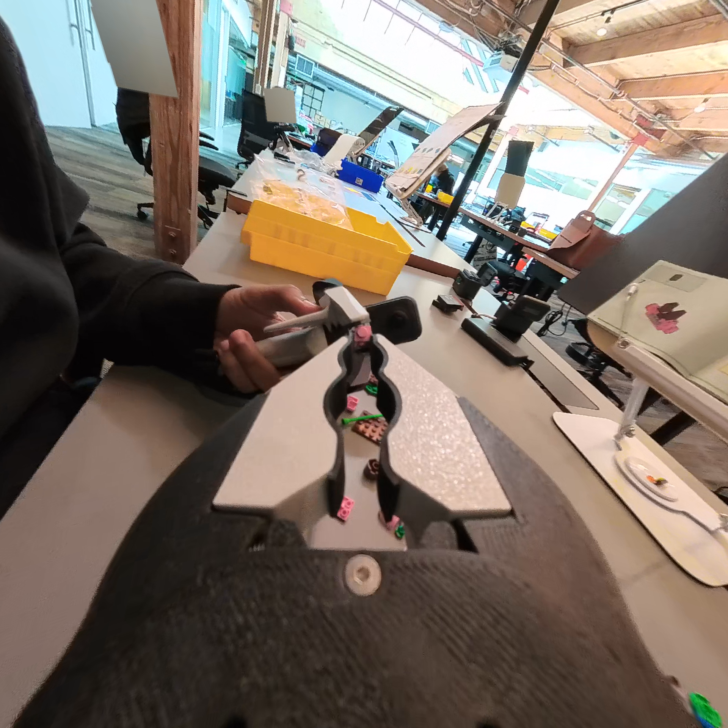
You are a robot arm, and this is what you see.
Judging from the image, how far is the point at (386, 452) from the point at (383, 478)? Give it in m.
approx. 0.006 metres
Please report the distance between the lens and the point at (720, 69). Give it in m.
approx. 3.905 metres
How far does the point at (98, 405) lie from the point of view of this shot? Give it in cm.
approx. 23.1 centimetres
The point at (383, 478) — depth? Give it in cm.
approx. 7.4 centimetres
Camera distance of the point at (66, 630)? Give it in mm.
approx. 141 millimetres
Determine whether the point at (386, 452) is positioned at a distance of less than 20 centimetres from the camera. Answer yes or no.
yes
